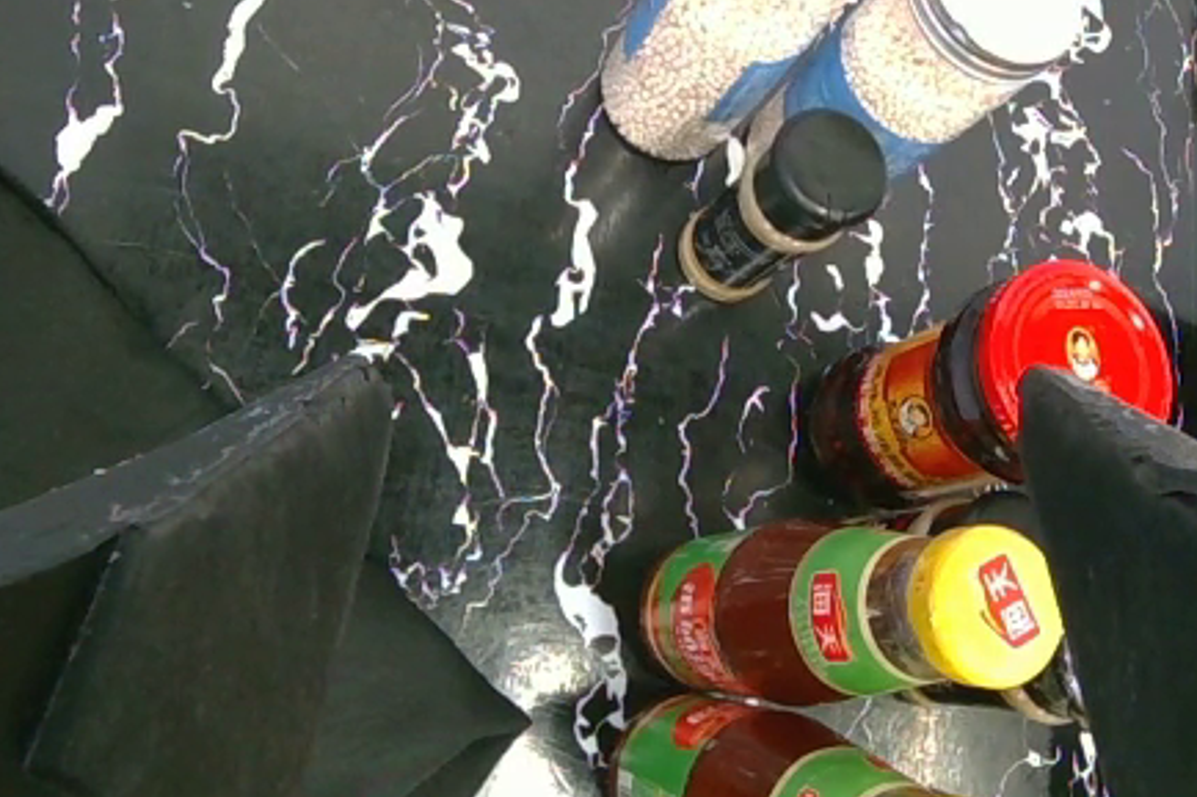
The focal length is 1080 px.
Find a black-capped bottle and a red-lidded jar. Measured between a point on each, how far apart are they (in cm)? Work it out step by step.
Black-capped bottle: at (815, 186), depth: about 34.2 cm
Red-lidded jar: at (914, 420), depth: about 35.6 cm
Gap in the image plane: about 8.4 cm
Depth gap = 35.6 - 34.2 = 1.4 cm
Distance = sqrt(gap in the image plane^2 + depth gap^2) = sqrt(8.4^2 + 1.4^2) = 8.5 cm
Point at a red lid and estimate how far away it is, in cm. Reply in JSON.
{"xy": [1065, 313], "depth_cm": 32.4}
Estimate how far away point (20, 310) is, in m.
0.320
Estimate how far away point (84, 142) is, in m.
0.366
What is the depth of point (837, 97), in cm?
38.3
